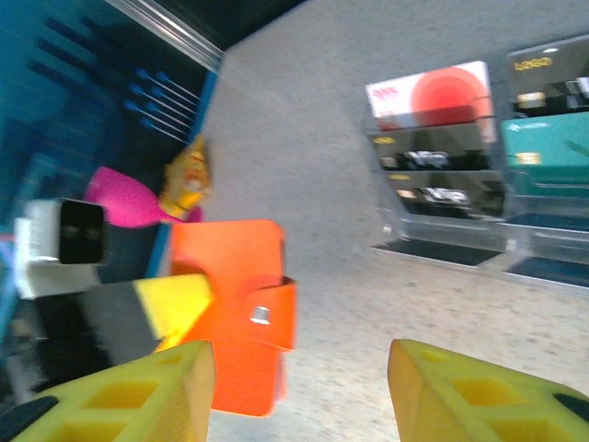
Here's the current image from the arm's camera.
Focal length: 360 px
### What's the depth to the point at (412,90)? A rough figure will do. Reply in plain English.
In camera coordinates, the point at (412,90) has a depth of 25 centimetres.

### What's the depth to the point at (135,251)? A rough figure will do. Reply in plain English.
In camera coordinates, the point at (135,251) has a depth of 73 centimetres.

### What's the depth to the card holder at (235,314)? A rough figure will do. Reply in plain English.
In camera coordinates, the card holder at (235,314) has a depth of 20 centimetres.

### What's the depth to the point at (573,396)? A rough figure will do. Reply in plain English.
In camera coordinates, the point at (573,396) has a depth of 6 centimetres.

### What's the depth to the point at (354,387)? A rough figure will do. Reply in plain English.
In camera coordinates, the point at (354,387) has a depth of 33 centimetres.

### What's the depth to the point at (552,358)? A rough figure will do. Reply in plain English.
In camera coordinates, the point at (552,358) has a depth of 23 centimetres.

